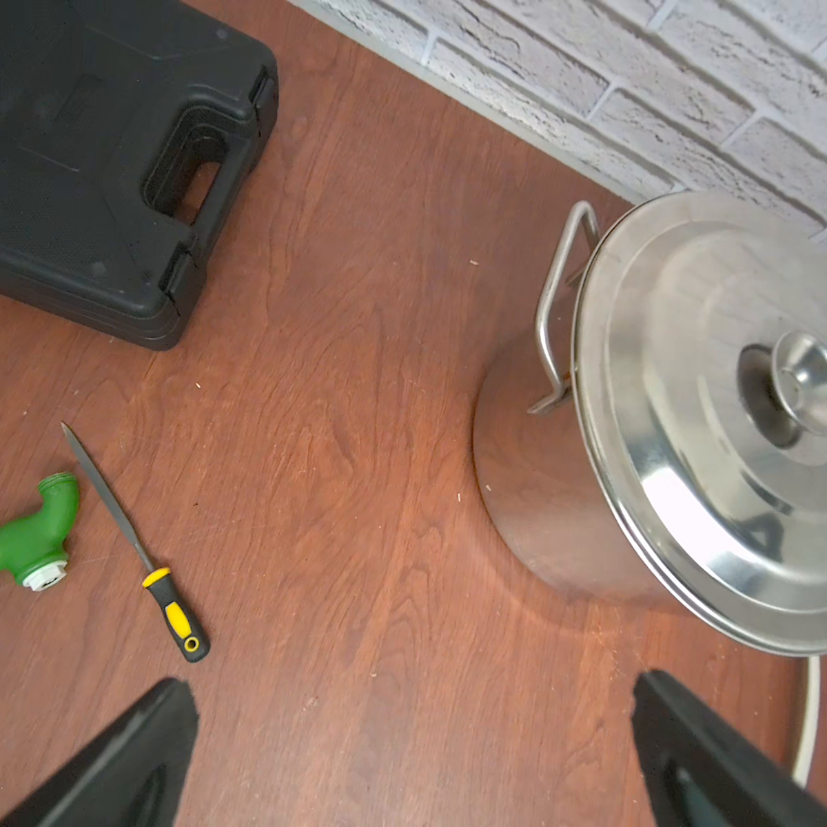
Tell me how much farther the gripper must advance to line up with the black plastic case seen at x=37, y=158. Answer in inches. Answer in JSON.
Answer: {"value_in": 9.7}
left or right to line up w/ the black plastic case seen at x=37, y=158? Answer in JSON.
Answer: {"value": "left"}
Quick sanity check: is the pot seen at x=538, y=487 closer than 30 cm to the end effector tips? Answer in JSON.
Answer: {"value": true}
